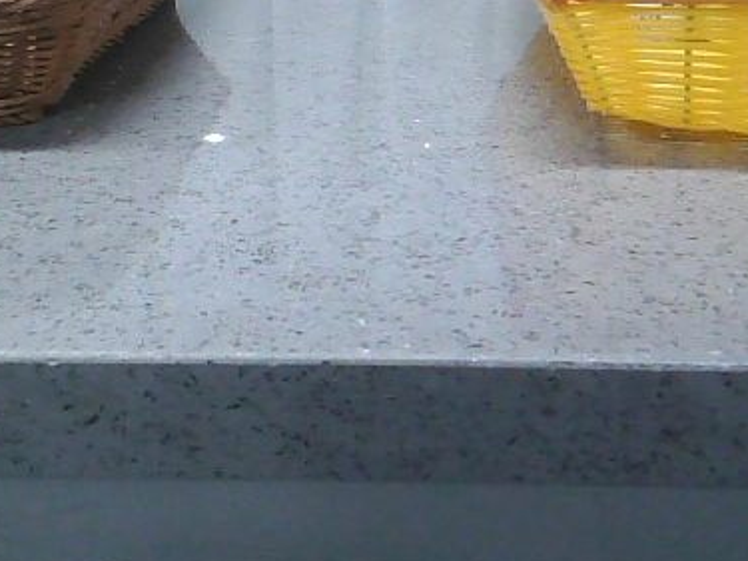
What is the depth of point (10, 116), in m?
0.405
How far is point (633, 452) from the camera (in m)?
0.260
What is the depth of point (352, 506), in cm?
29.4
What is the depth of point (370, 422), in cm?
25.9
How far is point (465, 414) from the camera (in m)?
0.257
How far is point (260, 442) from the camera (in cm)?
26.1
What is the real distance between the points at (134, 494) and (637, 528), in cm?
15.1
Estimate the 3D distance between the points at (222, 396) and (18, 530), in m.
0.095
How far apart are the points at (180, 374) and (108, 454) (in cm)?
3.3
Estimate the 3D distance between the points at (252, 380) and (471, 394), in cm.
5.7
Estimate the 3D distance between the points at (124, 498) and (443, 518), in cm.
9.6
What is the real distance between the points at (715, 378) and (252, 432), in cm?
12.1
